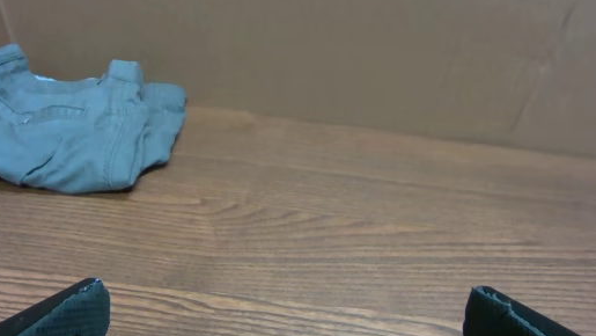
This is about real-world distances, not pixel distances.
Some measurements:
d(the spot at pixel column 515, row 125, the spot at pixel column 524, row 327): 64.6 cm
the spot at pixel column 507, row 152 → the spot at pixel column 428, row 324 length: 42.9 cm
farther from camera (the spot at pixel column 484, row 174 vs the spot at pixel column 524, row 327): the spot at pixel column 484, row 174
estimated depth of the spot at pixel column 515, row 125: 62.8 cm
